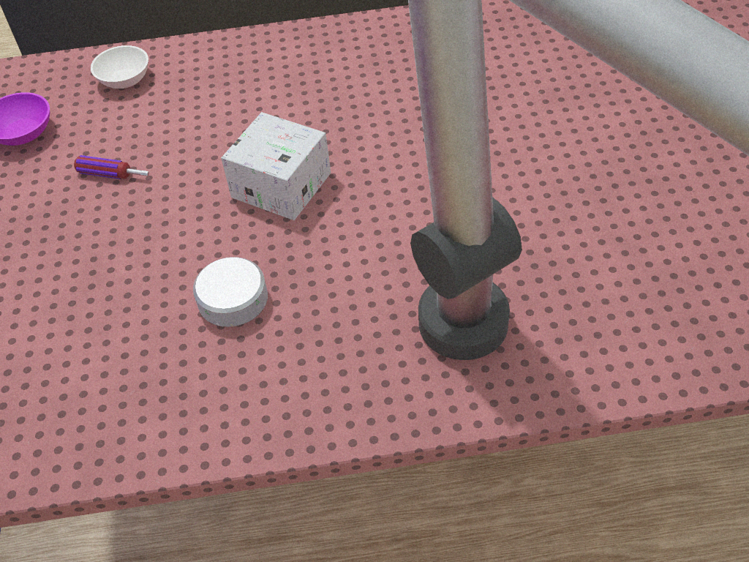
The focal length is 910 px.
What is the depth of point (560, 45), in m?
1.374
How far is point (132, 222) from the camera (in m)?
1.192
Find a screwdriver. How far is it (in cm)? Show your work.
Location: (105, 167)
Endpoints: (74, 163), (148, 173)
Span in the image = sqrt((148 - 74)**2 + (173 - 163)**2) = 75 px
Actual span ~ 10.6 cm
Distance = focal length * actual span / span in the image = 910 * 10.6 / 75 = 128.6 cm
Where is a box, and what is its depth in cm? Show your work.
Location: (277, 165)
Endpoints: (231, 148), (323, 181)
Span in the image = sqrt((323 - 231)**2 + (181 - 148)**2) = 98 px
Actual span ~ 12.9 cm
Distance = focal length * actual span / span in the image = 910 * 12.9 / 98 = 119.8 cm
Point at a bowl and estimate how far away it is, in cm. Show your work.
Location: (120, 66)
Endpoints: (91, 66), (147, 66)
Span in the image = 147 - 91 = 56 px
Actual span ~ 8.2 cm
Distance = focal length * actual span / span in the image = 910 * 8.2 / 56 = 133.2 cm
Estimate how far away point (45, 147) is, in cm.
129.5
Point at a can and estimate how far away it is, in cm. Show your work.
Location: (230, 292)
Endpoints: (196, 300), (264, 283)
Span in the image = sqrt((264 - 196)**2 + (300 - 283)**2) = 70 px
Actual span ~ 8.2 cm
Distance = focal length * actual span / span in the image = 910 * 8.2 / 70 = 106.6 cm
